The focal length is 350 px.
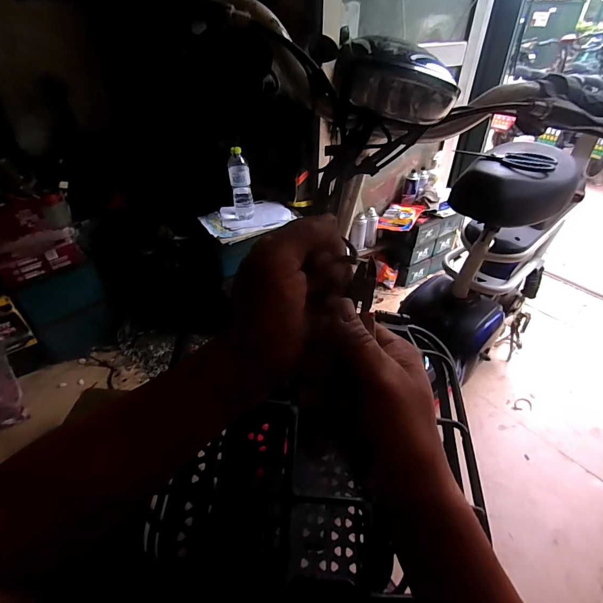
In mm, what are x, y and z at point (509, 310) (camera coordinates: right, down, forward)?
(665, 24, 1112)

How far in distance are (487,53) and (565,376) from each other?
1328 millimetres

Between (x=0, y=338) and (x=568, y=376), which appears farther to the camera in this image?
(x=568, y=376)

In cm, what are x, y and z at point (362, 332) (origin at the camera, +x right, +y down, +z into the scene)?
(4.3, 2.0, 24.5)

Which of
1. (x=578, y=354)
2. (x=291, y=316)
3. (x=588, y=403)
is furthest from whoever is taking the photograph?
(x=578, y=354)

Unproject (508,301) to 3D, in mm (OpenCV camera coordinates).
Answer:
(656, -7, 1102)

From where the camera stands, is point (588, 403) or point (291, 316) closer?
point (291, 316)

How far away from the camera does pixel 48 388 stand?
1.160 meters

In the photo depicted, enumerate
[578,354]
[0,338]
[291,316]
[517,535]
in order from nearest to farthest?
[291,316] < [517,535] < [0,338] < [578,354]

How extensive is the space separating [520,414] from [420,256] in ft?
2.335

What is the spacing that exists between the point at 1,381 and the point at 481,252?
1341 millimetres

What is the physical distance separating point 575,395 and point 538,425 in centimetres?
20.0

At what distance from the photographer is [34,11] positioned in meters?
1.147

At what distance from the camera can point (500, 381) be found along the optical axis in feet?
3.932

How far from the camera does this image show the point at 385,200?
1.512 m

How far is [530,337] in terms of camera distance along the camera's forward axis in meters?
1.294

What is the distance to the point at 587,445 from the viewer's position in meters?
1.044

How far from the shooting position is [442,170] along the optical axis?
5.007 feet

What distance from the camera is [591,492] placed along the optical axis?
0.921 m

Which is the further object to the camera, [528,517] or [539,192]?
[528,517]

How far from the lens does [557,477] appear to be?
959 mm

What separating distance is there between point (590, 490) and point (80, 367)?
1.550m

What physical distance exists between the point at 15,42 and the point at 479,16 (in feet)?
5.382
